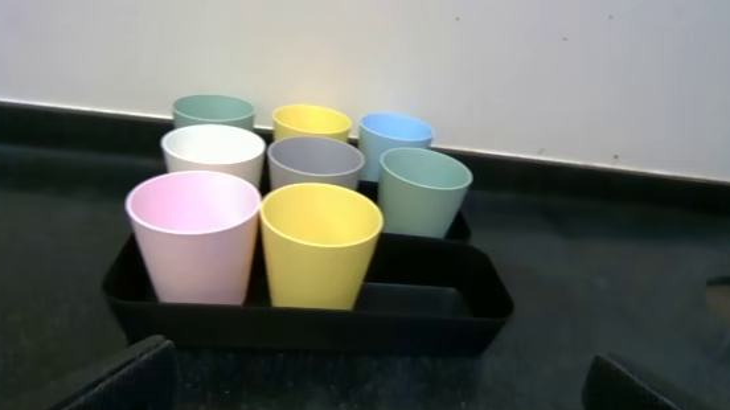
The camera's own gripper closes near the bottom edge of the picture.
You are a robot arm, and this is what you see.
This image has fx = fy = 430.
[request] quick check: the pink cup located at (192, 209) left or right of the tool tip
[reply] left
[request] How far ahead of the fingertips is the yellow cup located at (322, 220), measured along the gripper's pointing direction? (in m)
[reply] 0.198 m
[request] fingertips—the black tray located at (445, 283) distance? (in m)
[reply] 0.258 m
[request] Does the hand's line of travel pass the yellow cup located at (322, 220) at a distance of 0.04 m or less? (yes/no)
[reply] no
